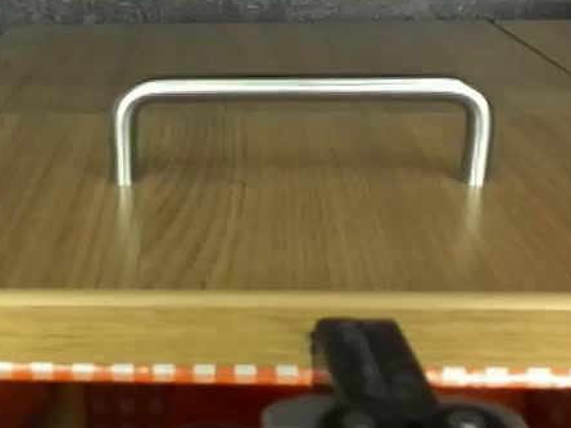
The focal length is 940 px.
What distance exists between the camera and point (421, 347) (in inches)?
8.38

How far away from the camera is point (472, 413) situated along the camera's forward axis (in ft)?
0.432

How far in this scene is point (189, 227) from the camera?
243 millimetres

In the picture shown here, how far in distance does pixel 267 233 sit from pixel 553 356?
0.242 feet

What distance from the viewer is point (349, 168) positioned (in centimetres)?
28.7

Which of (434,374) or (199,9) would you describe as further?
(199,9)

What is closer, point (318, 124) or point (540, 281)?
point (540, 281)

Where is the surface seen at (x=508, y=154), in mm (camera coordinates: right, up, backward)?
(68, 18, -303)

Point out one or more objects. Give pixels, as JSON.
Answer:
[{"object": "metal handle", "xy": [306, 89]}]

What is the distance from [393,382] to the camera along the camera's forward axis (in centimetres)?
14.3

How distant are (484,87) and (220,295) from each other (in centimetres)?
49.0

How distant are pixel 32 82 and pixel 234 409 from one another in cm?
41.7

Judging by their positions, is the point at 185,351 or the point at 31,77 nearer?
the point at 185,351

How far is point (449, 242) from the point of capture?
239mm

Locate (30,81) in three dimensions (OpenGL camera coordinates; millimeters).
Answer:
(-185, 96, -670)

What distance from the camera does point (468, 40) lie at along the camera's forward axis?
2.691 feet

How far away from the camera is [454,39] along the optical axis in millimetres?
820

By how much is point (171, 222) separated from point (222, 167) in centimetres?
4.5
